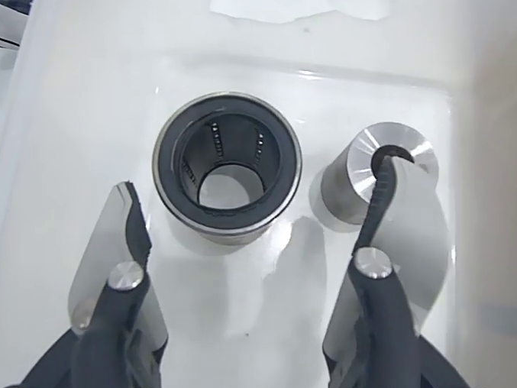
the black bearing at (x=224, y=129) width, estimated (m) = 0.05
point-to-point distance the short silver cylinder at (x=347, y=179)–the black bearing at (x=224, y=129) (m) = 0.05
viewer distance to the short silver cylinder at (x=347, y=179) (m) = 0.15
